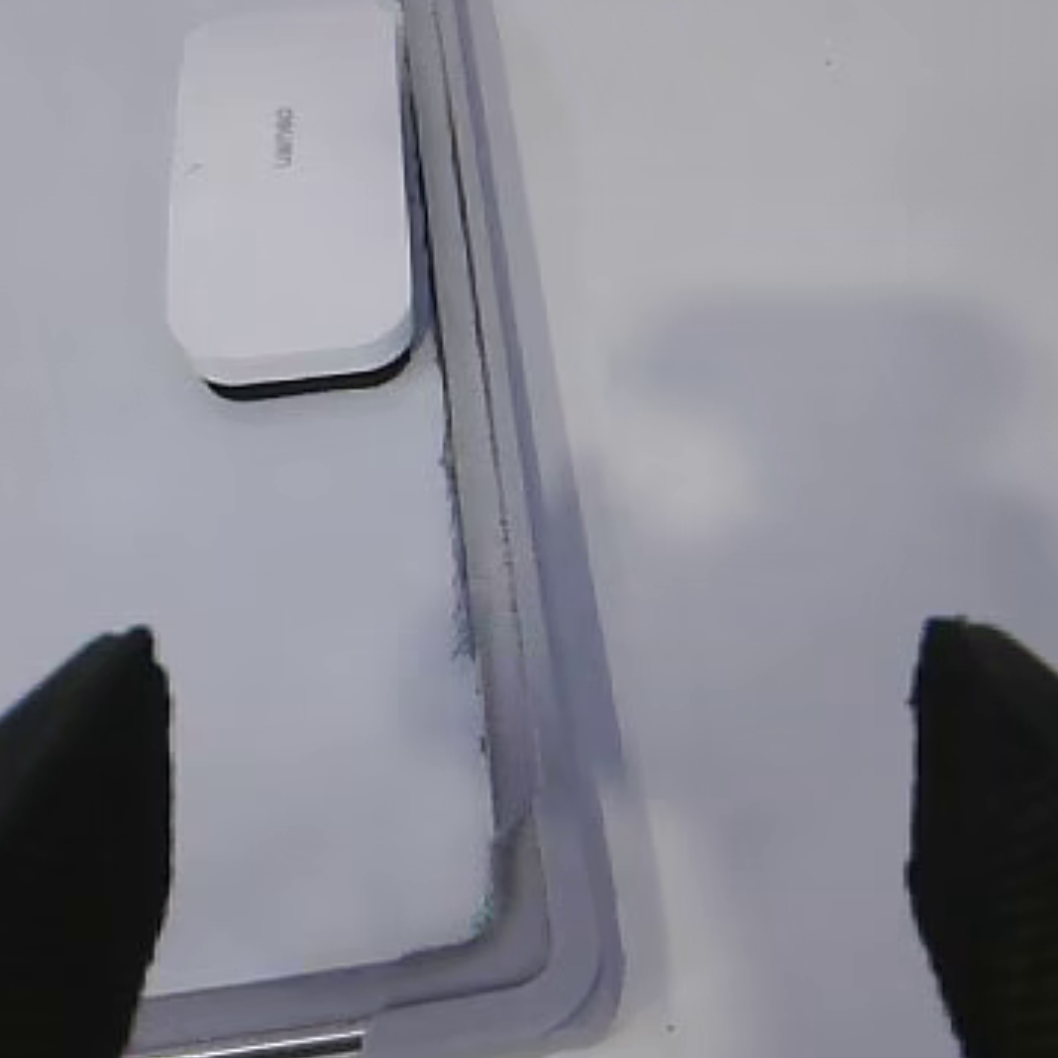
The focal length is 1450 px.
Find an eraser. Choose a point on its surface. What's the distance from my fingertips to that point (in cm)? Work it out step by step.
Where the fingertips would meet: pixel (534, 717), depth ≈ 12.1 cm
Eraser: pixel (295, 197), depth ≈ 37.5 cm
Forward = object depth - fingertip depth = 37.5 - 12.1 = 25.4 cm
Right of the fingertips ≈ -6.4 cm
Down from the fingertips ≈ -8.1 cm
Total distance = √(forward² + right² + down²) = √(25.4² + (-6.4)² + (-8.1)²) = 27.4 cm
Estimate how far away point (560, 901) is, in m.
0.287
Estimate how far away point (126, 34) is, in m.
0.465
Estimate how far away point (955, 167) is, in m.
0.423
